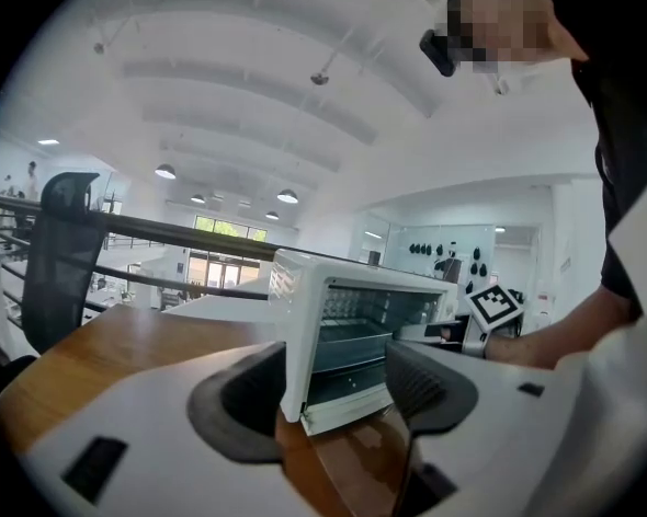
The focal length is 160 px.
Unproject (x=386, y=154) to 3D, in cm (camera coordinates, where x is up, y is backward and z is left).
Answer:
(198.8, -272.9, -116.9)

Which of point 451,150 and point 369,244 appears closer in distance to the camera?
point 451,150

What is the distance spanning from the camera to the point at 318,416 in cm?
19.8

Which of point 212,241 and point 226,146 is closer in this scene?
point 212,241

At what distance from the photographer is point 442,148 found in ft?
5.513

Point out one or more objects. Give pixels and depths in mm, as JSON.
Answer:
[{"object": "oven", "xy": [344, 324], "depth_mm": 500}]

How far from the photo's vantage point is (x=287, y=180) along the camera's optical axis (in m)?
5.254

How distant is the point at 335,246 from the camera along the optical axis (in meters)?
4.259

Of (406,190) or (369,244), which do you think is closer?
(406,190)

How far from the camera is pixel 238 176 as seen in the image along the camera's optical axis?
4941mm

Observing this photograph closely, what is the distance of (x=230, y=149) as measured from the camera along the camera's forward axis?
12.644 feet

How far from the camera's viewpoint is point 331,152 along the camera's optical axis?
149.93 inches

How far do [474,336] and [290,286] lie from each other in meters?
0.269

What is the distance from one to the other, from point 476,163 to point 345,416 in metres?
2.400

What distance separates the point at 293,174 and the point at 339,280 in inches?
213.59

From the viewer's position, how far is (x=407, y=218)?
158.08 inches

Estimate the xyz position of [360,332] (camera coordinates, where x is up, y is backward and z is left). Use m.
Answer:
(-0.234, -0.484, -0.114)

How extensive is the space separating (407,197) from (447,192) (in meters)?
0.648
